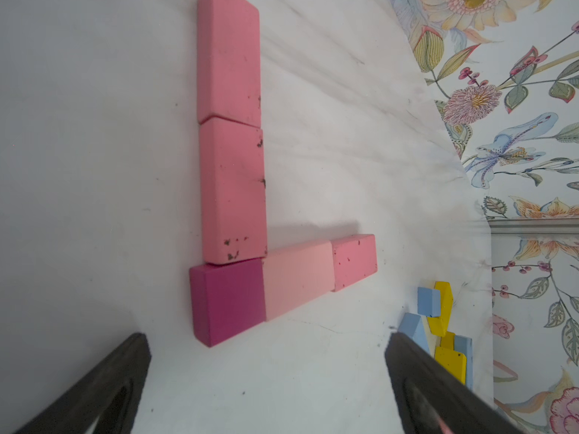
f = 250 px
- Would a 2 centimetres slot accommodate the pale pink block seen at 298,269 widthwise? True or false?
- False.
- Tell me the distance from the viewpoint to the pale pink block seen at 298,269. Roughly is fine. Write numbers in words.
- Fourteen centimetres.
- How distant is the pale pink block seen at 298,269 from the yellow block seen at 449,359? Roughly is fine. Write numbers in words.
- Thirty centimetres.
